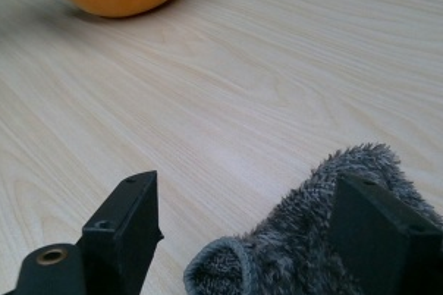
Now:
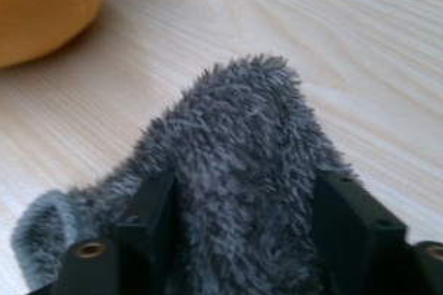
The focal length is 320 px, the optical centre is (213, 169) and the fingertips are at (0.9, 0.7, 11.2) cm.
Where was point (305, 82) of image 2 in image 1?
[402, 163]
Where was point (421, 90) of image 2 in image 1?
out of view
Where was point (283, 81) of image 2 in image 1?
[389, 161]
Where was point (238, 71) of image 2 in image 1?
[355, 155]
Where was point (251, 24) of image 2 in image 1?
[346, 119]
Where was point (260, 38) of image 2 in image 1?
[355, 130]
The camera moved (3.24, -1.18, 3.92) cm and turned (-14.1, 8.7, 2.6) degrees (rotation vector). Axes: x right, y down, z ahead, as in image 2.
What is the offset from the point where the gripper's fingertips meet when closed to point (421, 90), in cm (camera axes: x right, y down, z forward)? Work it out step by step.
Same point in image 1: out of view, so can't triangulate
Estimated depth ≈ 14.3 cm
Right of the camera = (x - centre x) * depth / focal length = (421 - 213) * 14.3 / 320 = 9.3 cm
Down from the camera = (y - centre y) * depth / focal length = (90 - 169) * 14.3 / 320 = -3.5 cm
From the fingertips = (right, down, depth) - fingertips = (9.3, -3.5, 14.3) - (0.9, 0.7, 11.2) = (8.4, -4.2, 3.1) cm
Would closing now pinch that exact spot? no
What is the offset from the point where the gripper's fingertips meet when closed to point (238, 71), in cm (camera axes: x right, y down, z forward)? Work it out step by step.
Same point in image 1: (355, 155)
Lens distortion: small
With the camera's turn undone = (355, 155) rotated by (14.1, -8.7, -2.6) degrees = (302, 71)
Parallax in x = 302 - 238 = 64 px
Pixels from centre = 302 - 213 = 89 px
Depth = (focal length * move right - pixels from centre * move ahead) / parallax = (320 * 3.24 - 89 * 3.92) / 64 = (1036.8 - 348.88) / 64 = 687.92 / 64 = 10.7 cm
Right of the camera = (x - centre x) * depth / focal length = (238 - 213) * 10.7 / 320 = 0.8 cm
Down from the camera = (y - centre y) * depth / focal length = (71 - 169) * 10.7 / 320 = -3.3 cm
From the fingertips = (right, down, depth) - fingertips = (0.8, -3.3, 10.7) - (0.9, 0.7, 11.2) = (-0.1, -4.0, -0.5) cm
Would closing now pinch that exact spot? no
